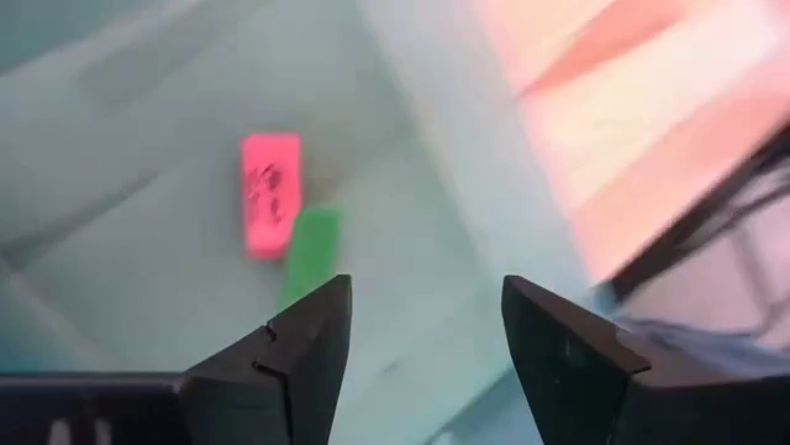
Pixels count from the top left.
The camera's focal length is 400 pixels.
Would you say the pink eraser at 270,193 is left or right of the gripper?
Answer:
Left
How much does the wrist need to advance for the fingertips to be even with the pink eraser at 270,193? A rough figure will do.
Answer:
66 millimetres
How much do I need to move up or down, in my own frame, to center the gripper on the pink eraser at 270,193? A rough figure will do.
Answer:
11 millimetres up
